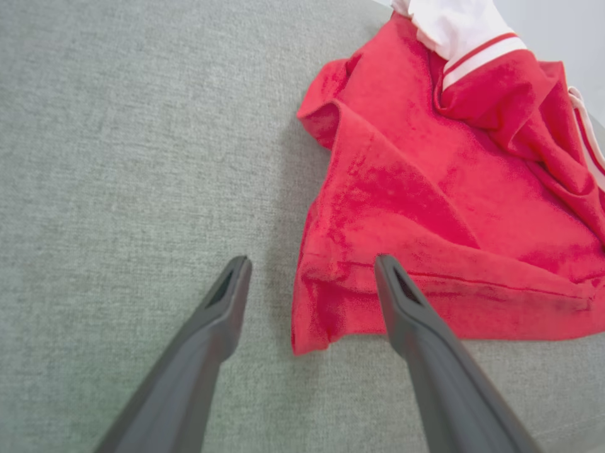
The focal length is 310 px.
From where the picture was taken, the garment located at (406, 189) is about 6 in away.
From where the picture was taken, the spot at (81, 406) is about 3 in away.
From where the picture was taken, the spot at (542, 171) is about 9 in away.
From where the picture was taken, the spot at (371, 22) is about 10 in away.
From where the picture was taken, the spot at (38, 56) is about 5 in away.
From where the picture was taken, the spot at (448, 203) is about 6 in away.
